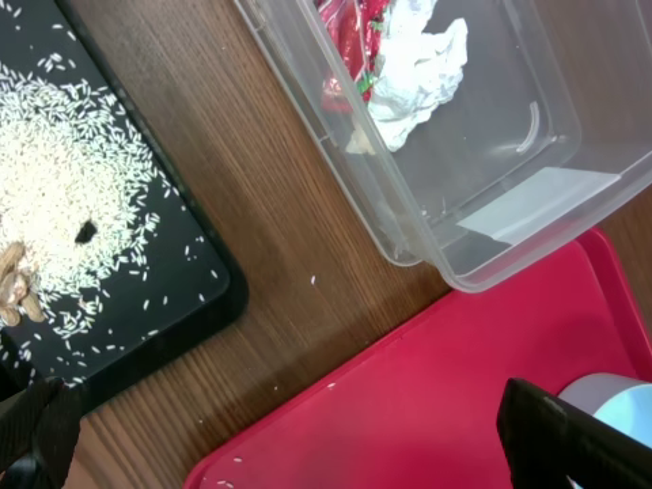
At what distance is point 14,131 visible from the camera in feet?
0.86

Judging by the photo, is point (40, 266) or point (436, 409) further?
point (436, 409)

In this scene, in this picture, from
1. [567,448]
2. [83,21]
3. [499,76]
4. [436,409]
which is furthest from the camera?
[436,409]

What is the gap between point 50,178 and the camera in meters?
0.27

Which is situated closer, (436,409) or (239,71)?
(239,71)

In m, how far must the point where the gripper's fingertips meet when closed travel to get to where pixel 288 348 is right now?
0.25

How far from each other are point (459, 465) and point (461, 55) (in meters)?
0.34

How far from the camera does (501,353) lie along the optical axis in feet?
1.28

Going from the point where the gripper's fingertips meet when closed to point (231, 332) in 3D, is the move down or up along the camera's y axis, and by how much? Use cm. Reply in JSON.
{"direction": "down", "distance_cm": 3.1}

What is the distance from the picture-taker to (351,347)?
352mm

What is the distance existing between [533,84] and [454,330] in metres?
0.20

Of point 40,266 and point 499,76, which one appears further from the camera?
point 499,76

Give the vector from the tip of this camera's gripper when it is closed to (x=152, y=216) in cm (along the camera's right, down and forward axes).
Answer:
(-10.9, -5.3, 19.7)

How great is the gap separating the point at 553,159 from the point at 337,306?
203 millimetres

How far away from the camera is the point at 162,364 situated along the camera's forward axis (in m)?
0.31

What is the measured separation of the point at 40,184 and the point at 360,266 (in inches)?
9.06

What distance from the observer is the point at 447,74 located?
0.31 metres

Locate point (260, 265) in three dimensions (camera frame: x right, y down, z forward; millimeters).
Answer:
(-49, 15, 321)

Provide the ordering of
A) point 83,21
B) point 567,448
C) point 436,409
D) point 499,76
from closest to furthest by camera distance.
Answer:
1. point 567,448
2. point 83,21
3. point 499,76
4. point 436,409

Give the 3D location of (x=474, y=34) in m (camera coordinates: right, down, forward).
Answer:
(0.109, -0.154, 0.333)

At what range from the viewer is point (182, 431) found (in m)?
0.33

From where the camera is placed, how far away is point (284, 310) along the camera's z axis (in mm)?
331

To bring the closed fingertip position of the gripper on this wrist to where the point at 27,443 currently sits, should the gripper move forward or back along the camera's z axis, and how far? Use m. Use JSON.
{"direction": "back", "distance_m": 0.020}

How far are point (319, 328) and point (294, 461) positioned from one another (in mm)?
113

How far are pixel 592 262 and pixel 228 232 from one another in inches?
12.38

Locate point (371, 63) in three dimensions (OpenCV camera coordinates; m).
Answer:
(0.028, -0.115, 0.283)

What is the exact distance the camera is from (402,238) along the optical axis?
0.34m
